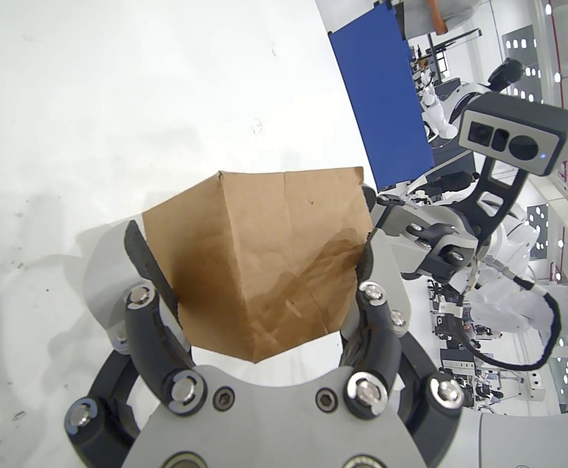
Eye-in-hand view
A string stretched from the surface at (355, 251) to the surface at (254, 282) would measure 54 mm.
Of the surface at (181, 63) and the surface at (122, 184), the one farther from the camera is the surface at (181, 63).
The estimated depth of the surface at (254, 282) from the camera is 94 mm.
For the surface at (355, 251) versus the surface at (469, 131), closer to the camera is the surface at (355, 251).
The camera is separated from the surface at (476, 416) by 306 mm.
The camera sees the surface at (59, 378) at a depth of 100 mm.
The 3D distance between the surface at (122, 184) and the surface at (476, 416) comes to 472 mm.
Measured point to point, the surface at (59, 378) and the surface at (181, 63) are 222 mm apart.
